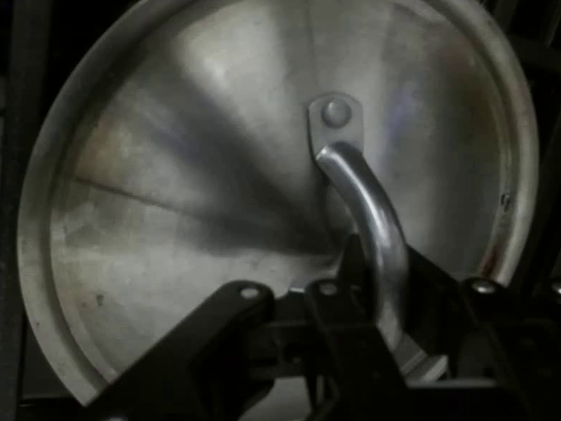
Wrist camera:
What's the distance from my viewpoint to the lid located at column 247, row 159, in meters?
0.162m
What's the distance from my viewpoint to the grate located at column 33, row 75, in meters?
0.139m
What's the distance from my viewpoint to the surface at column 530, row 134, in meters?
0.191m
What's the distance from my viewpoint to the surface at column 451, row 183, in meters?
0.193m
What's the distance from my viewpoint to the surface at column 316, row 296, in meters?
0.119m
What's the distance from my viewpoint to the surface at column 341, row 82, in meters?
0.166m
